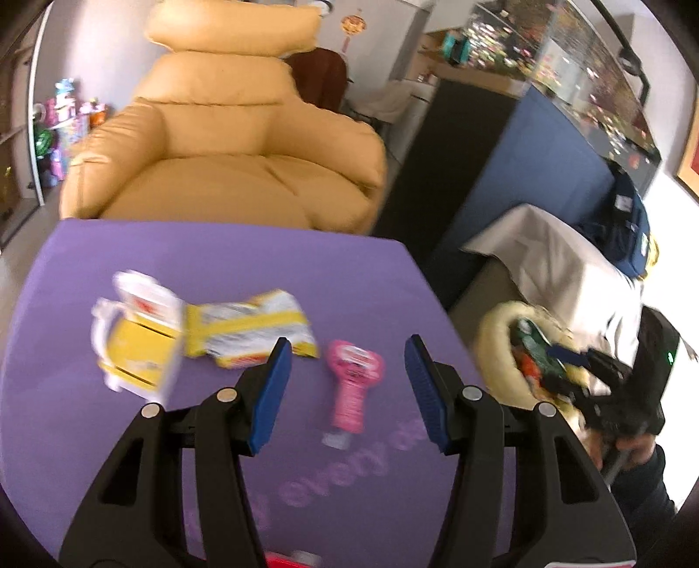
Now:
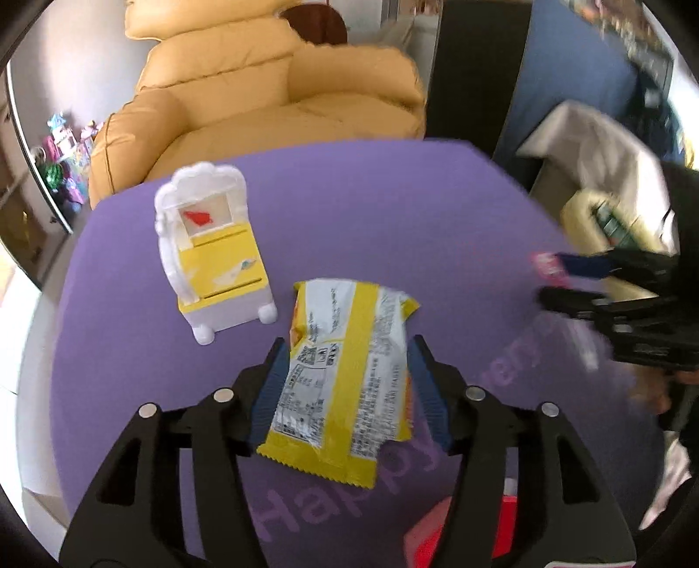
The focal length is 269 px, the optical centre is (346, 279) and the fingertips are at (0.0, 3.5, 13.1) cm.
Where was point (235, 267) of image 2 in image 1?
[143, 361]
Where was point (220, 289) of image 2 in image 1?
[128, 370]
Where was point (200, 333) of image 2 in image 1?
[112, 383]
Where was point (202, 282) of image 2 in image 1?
[119, 355]
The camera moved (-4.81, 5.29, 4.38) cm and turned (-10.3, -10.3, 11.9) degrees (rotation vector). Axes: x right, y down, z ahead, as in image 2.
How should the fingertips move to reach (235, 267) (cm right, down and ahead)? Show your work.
Match in image 1: (143, 361)
Lens distortion: too large to triangulate
Depth by eye ≈ 14.6 cm
Right of the camera ≈ -6.5 cm
Down from the camera ≈ -0.7 cm
From the fingertips = (right, down, depth) - fingertips = (-6.5, -0.7, 14.6) - (0.0, 3.5, 13.1) = (-6.5, -4.2, 1.5) cm
If I closed now, would that point be between the fingertips? no
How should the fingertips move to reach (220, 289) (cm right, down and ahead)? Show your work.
Match in image 1: (128, 370)
Lens distortion: too large to triangulate
Depth by eye ≈ 13.6 cm
Right of the camera ≈ -6.9 cm
Down from the camera ≈ 0.6 cm
From the fingertips = (right, down, depth) - fingertips = (-6.9, 0.6, 13.6) - (0.0, 3.5, 13.1) = (-6.9, -2.9, 0.5) cm
If I closed now, would that point be between the fingertips? no
